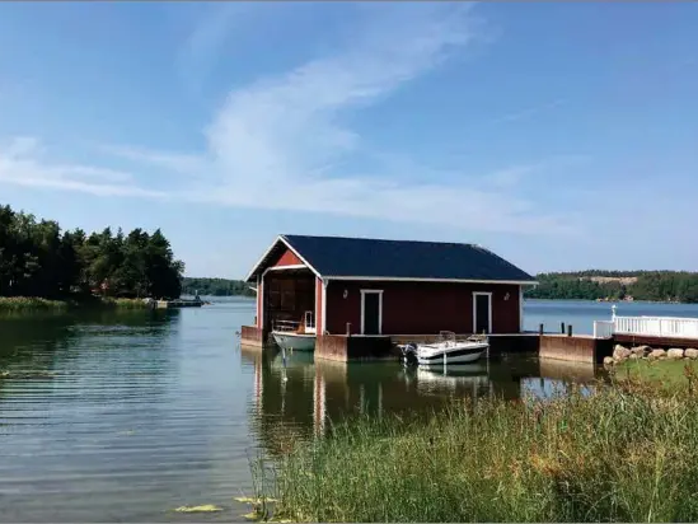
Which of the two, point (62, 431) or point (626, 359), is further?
point (626, 359)

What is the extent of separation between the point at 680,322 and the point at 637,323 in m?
1.58

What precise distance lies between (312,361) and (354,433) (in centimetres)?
1493

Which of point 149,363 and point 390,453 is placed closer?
point 390,453

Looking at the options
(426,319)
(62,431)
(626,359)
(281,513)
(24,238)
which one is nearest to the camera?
(281,513)

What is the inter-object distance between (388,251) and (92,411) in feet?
59.0

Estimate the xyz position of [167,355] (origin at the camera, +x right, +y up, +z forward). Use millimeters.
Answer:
(-7141, -3673, 28744)

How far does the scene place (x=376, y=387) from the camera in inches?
790

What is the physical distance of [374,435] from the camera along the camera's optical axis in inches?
432

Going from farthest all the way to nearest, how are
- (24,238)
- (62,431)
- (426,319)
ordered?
(24,238)
(426,319)
(62,431)

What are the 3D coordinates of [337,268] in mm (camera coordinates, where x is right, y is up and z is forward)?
(-445, -271, 28428)

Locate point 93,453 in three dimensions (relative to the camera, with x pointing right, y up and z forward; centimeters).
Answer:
(-392, -293, 1117)

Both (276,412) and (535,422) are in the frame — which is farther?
(276,412)

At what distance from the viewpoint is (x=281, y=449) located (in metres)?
11.6

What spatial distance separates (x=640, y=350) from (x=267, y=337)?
15.7 meters

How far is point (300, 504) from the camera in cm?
781

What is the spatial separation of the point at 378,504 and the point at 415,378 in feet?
50.3

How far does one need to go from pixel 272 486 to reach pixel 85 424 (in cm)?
610

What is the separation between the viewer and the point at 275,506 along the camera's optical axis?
8145 millimetres

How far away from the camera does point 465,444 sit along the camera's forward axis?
895 cm

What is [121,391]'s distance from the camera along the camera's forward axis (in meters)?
18.2

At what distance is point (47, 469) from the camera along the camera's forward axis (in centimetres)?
1006

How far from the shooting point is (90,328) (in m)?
43.4
